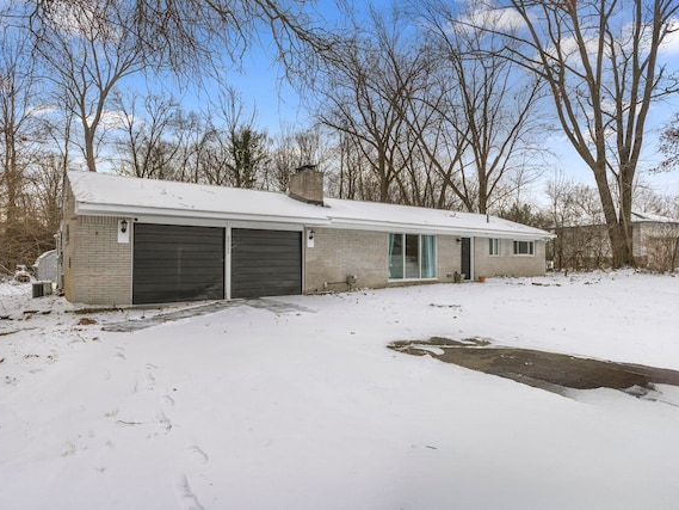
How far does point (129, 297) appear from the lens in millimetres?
9309

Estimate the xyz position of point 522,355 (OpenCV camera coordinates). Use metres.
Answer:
(2.44, 1.34, 5.30)

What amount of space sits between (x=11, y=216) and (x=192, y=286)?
514cm

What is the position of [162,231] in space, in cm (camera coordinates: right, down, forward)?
(-428, -58, 978)

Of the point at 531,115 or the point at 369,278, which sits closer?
the point at 369,278

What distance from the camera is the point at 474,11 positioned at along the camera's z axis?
53.3 feet

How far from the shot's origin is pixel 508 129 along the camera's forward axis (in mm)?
26423

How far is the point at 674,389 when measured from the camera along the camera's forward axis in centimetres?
394

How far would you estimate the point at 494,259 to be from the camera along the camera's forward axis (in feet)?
57.1

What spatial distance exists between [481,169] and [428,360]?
24148 mm

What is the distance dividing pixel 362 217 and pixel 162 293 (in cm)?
653

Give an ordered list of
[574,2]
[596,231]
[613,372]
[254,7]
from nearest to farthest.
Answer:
[254,7] < [613,372] < [574,2] < [596,231]

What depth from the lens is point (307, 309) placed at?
8.95m

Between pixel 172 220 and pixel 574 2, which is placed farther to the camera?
pixel 172 220

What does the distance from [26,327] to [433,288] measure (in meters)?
10.9

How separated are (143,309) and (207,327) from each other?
305 centimetres

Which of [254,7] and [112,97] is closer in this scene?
[254,7]

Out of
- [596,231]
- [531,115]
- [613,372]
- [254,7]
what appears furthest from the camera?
[531,115]

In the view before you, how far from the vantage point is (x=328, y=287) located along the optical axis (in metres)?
12.4

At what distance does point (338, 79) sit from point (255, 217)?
6958 millimetres

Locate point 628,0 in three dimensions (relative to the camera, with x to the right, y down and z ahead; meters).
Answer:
(13.95, -12.29, 19.08)

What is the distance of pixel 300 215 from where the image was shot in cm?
1158

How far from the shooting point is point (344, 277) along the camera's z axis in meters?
12.8
